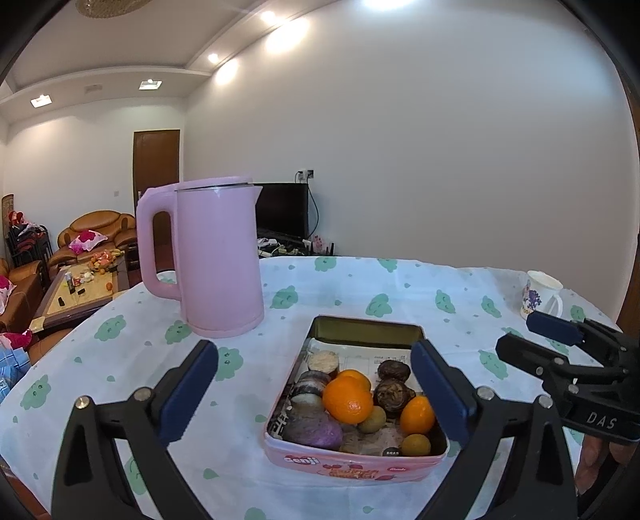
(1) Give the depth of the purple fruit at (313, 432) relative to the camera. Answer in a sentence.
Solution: From where the picture was taken, the purple fruit at (313, 432) is about 15.7 cm away.
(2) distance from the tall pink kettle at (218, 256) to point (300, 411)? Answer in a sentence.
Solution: The Euclidean distance from the tall pink kettle at (218, 256) to point (300, 411) measures 22.3 cm.
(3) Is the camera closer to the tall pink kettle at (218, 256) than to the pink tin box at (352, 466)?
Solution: No
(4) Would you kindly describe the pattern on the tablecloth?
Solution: The white tablecloth has scattered green cloud-like shapes and small leaf-like marks on it.
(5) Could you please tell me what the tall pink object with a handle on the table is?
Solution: It is a pink electric kettle.
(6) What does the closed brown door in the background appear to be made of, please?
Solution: Wood
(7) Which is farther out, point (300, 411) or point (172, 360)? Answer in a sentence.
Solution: Seen from the camera, of point (300, 411) and point (172, 360) the further one is point (172, 360).
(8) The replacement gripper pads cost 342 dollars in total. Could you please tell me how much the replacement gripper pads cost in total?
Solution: 342 dollars
